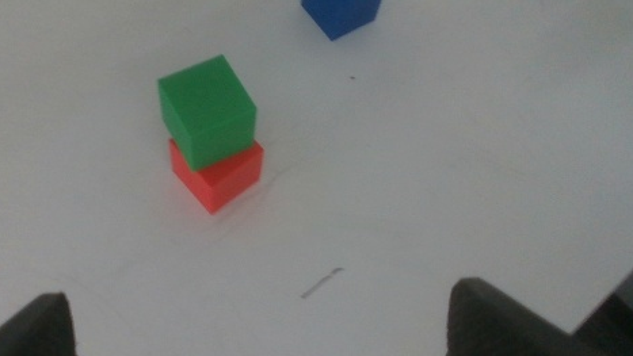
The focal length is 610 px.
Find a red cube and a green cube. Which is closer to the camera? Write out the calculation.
Red cube: pixel (224, 179), depth ≈ 43.6 cm
Green cube: pixel (209, 108), depth ≈ 39.6 cm
Comparison: 39.6 < 43.6
Closer to the camera: green cube
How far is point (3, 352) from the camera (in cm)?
9.1
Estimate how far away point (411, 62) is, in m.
0.554
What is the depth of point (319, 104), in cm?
53.4
